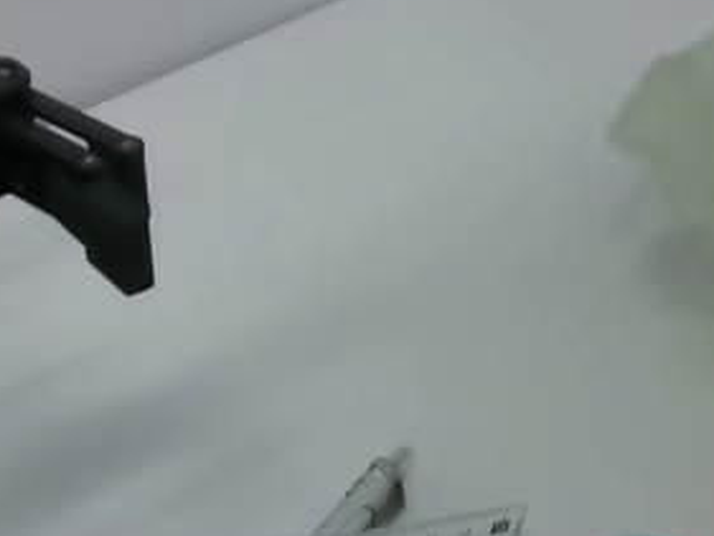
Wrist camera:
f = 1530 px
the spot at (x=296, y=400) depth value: 51.9 cm
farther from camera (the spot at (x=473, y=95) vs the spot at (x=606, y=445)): the spot at (x=473, y=95)
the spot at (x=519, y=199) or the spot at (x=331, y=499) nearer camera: the spot at (x=331, y=499)
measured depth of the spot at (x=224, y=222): 67.4 cm
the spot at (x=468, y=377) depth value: 50.0 cm
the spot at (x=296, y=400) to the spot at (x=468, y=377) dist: 6.1 cm
